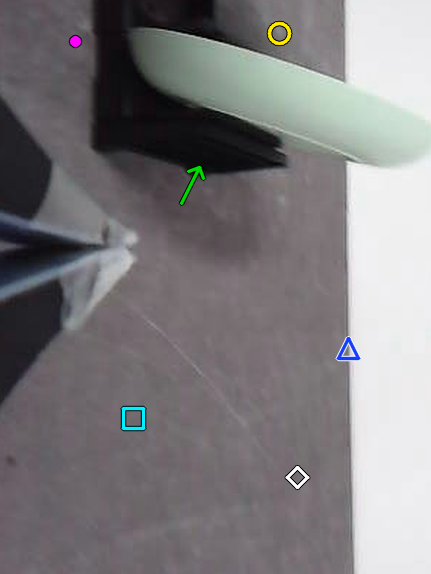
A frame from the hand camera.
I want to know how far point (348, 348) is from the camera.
31.2 inches
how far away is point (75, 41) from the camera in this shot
15.0 inches
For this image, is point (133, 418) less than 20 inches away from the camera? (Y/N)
Y
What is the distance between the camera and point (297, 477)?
25.8 inches
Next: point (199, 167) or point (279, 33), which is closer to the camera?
point (199, 167)
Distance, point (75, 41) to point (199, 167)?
5.2 inches
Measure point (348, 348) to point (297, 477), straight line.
7.7 inches
